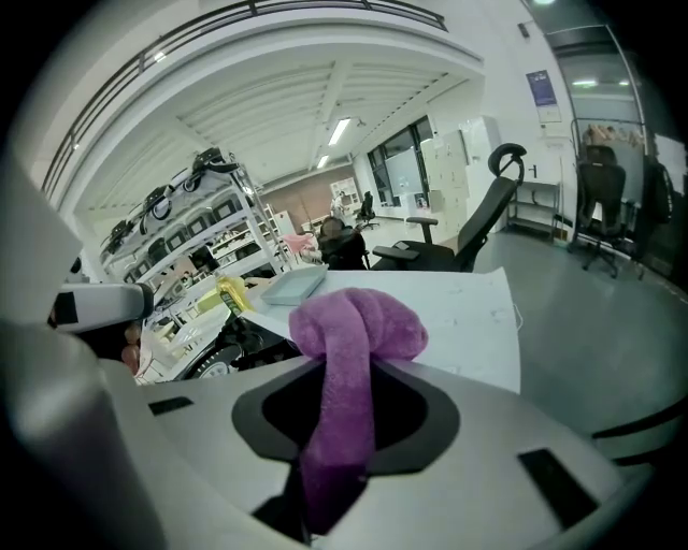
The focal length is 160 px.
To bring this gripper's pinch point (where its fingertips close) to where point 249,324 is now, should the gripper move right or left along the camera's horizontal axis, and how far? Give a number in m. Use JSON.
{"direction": "left", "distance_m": 0.161}

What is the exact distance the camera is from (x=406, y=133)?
10.554 ft

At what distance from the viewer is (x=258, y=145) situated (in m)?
2.45

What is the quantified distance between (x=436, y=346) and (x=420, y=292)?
0.409 feet

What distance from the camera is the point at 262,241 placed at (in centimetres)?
119.3

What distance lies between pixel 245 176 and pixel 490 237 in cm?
311.6

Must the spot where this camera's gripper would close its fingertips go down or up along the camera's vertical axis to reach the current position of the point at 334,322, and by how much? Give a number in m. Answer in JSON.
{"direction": "up", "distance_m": 0.026}

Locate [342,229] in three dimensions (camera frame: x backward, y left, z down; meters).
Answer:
(-2.086, 0.082, -0.624)

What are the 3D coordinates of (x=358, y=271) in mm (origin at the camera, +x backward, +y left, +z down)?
(-461, -28, -15)

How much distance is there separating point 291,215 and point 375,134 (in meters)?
3.70

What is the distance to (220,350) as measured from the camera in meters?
0.20

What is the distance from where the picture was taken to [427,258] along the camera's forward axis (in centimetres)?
101.5

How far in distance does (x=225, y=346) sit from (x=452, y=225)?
3307 mm

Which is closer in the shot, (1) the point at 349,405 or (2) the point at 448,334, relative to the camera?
(1) the point at 349,405

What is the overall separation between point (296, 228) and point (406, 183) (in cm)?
381.6

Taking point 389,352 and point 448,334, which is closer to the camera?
point 389,352

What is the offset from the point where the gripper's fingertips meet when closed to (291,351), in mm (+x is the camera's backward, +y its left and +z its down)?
(-52, 53, 27)

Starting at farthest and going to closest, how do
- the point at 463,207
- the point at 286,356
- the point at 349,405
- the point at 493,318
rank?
1. the point at 463,207
2. the point at 493,318
3. the point at 286,356
4. the point at 349,405

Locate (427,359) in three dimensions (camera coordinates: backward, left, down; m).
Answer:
(-0.183, -0.101, 0.106)

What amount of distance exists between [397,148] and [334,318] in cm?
540.1

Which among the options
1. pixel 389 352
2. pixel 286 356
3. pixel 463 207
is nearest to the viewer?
pixel 389 352

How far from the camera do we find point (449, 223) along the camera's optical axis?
261.3 cm

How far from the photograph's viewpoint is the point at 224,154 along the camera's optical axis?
88.0 cm

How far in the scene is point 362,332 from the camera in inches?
3.48

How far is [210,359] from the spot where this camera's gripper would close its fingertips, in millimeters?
239

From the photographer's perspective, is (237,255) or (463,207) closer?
(237,255)

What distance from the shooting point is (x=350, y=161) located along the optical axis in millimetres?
5097
